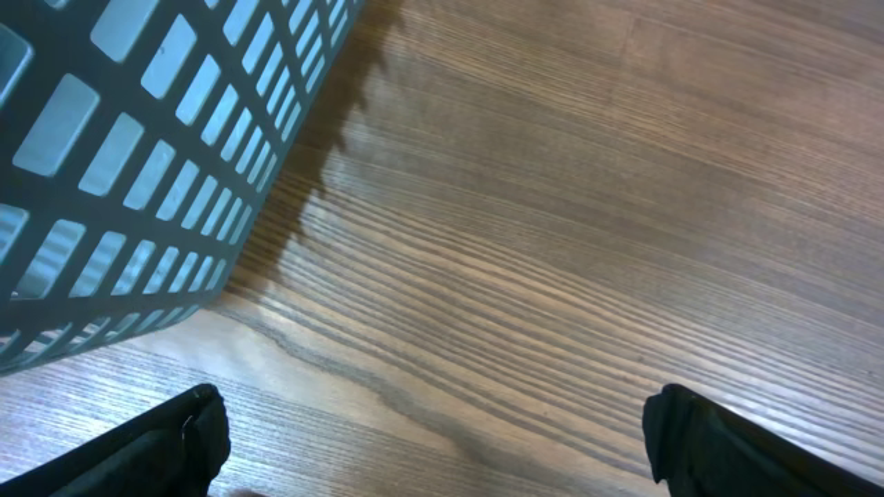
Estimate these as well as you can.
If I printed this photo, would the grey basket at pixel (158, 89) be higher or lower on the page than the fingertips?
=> Higher.
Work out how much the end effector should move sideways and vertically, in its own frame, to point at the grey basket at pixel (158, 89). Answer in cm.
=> 9.5 cm to the left; 5.5 cm up.
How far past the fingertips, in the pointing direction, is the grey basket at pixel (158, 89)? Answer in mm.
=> 86 mm.
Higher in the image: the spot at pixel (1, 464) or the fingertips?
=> The fingertips.
